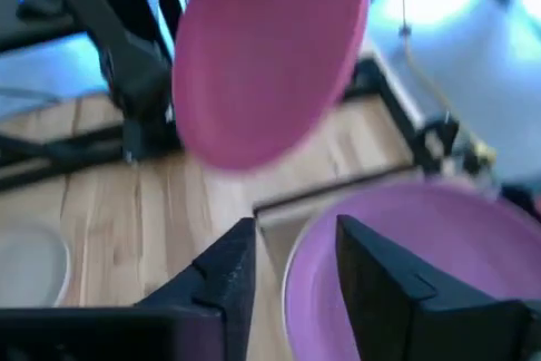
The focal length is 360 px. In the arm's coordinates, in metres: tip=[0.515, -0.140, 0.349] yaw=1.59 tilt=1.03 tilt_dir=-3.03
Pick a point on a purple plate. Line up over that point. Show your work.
Purple plate: at (468, 232)
Where the gripper would land: (315, 353)
Offset right in the picture ≈ 0.130 m
Offset up in the picture ≈ 0.089 m
Picture right, in the arm's axes = (cos(yaw), sin(yaw)) = (cos(1.59), sin(1.59)) = (-0.019, 1.000)
Picture up, in the arm's axes = (-sin(yaw), cos(yaw)) = (-1.000, -0.019)
Move = offset right × picture right + offset up × picture up = 0.130 × (-0.019, 1.000) + 0.089 × (-1.000, -0.019) = (-0.091, 0.128) m
Goal = tip + move = (0.515, -0.140) + (-0.091, 0.128) = (0.424, -0.012) m
Length of the move = √((-0.091)² + 0.128²) = 0.157 m
Lined up to begin with (within 0.02 m)? 0.157 ≥ 0.02, so no
